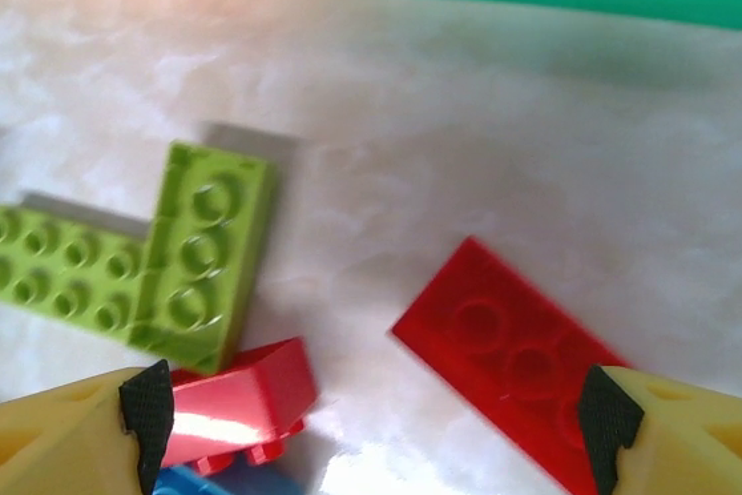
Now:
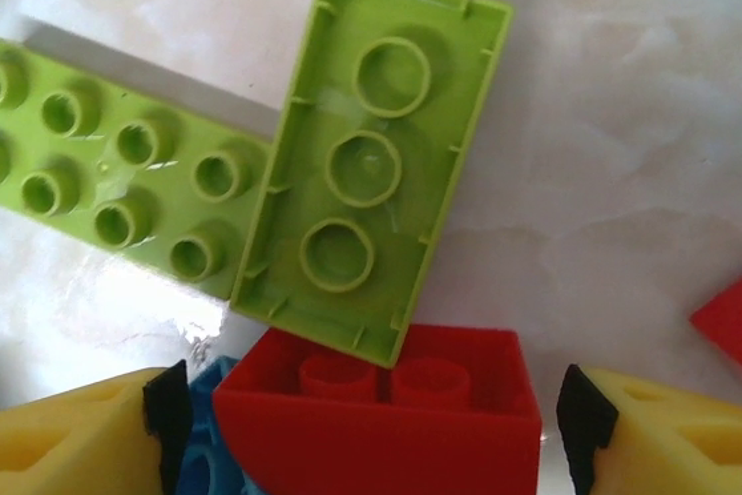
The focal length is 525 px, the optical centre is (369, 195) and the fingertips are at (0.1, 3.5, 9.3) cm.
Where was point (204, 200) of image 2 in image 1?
[111, 282]
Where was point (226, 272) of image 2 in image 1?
[126, 325]
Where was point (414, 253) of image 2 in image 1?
[227, 303]
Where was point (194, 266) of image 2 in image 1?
[107, 324]
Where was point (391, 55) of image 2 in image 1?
[209, 190]
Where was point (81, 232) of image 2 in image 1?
[46, 311]
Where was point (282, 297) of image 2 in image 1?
[160, 338]
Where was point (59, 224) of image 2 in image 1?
[34, 309]
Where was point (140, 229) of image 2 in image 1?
[78, 305]
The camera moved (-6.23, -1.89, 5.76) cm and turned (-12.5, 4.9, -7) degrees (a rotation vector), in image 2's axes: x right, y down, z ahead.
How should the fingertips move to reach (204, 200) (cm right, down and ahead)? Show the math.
Same point in image 1: (111, 282)
Lens distortion: small
With the camera's turn undone = (111, 282) rotated by (12.5, -4.9, 7) degrees = (52, 132)
Disparity in x = 52 - 204 = -152 px
Pixels from centre = 52 - 369 = -317 px
Depth = (focal length * move right - pixels from centre * move ahead) / disparity = (525 * (-6.23) - (-317) * 5.76) / (-152) = (-3270.75 - (-1825.92)) / (-152) = -1444.83 / (-152) = 9.5 cm
Right of the camera = (x - centre x) * depth / focal length = (204 - 369) * 9.5 / 525 = -3.0 cm
Down from the camera = (y - centre y) * depth / focal length = (200 - 195) * 9.5 / 525 = 0.1 cm
From the fingertips = (right, down, depth) - fingertips = (-3.0, 0.1, 9.5) - (0.1, 3.5, 9.3) = (-3.1, -3.4, 0.2) cm
If I closed now, would that point be between the fingertips? no
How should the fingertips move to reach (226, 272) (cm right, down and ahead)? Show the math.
Same point in image 1: (126, 325)
Lens distortion: small
With the camera's turn undone = (126, 325) rotated by (12.5, -4.9, 7) degrees = (68, 178)
Disparity in x = 68 - 226 = -158 px
Pixels from centre = 68 - 369 = -301 px
Depth = (focal length * move right - pixels from centre * move ahead) / disparity = (525 * (-6.23) - (-301) * 5.76) / (-158) = (-3270.75 - (-1733.76)) / (-158) = -1536.99 / (-158) = 9.7 cm
Right of the camera = (x - centre x) * depth / focal length = (226 - 369) * 9.7 / 525 = -2.6 cm
Down from the camera = (y - centre y) * depth / focal length = (272 - 195) * 9.7 / 525 = 1.4 cm
From the fingertips = (right, down, depth) - fingertips = (-2.6, 1.4, 9.7) - (0.1, 3.5, 9.3) = (-2.7, -2.1, 0.4) cm
If I closed now, would that point be between the fingertips? maybe
